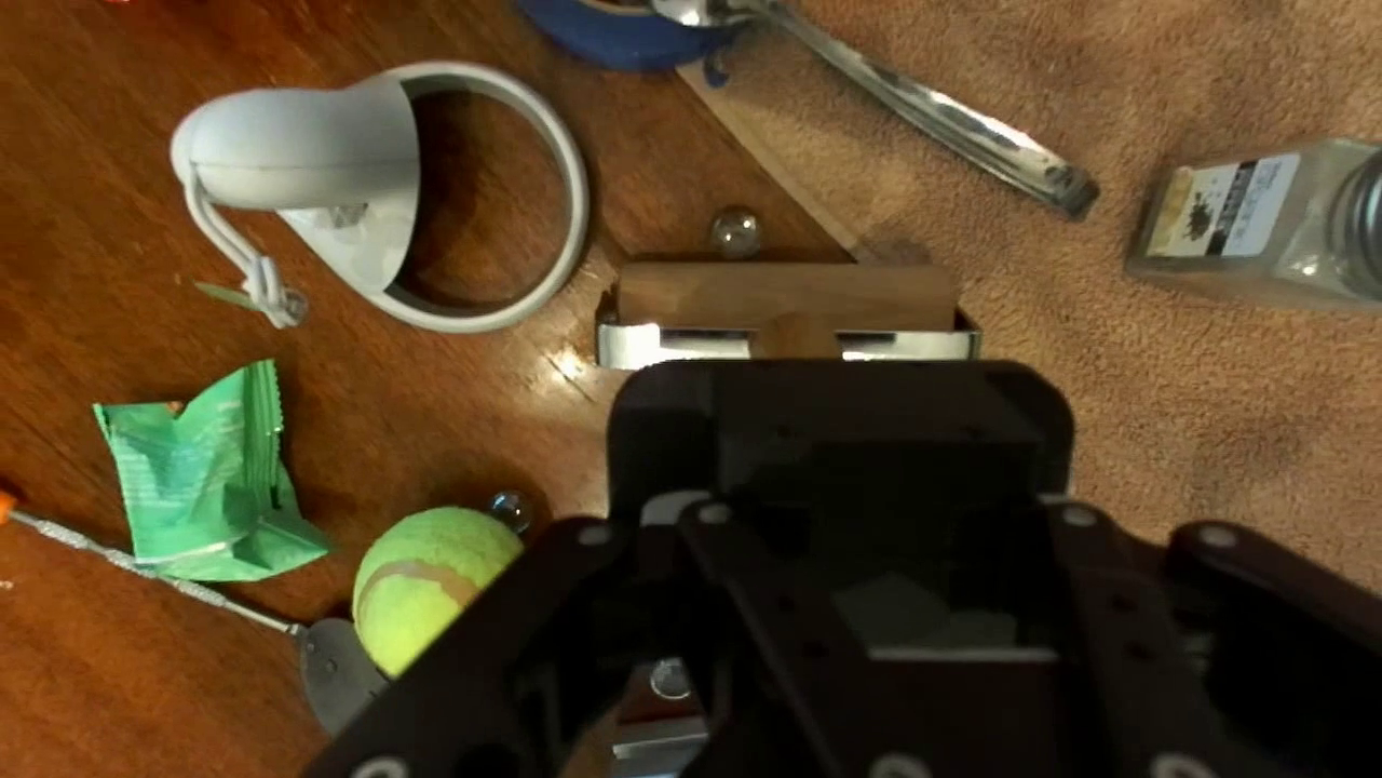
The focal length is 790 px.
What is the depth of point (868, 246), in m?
0.30
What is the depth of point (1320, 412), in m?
0.31
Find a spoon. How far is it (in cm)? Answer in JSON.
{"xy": [940, 120], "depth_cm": 28.7}
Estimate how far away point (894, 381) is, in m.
0.15
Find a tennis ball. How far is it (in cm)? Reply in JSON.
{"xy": [432, 584], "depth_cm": 26.2}
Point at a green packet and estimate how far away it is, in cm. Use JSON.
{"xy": [205, 475], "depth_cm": 26.8}
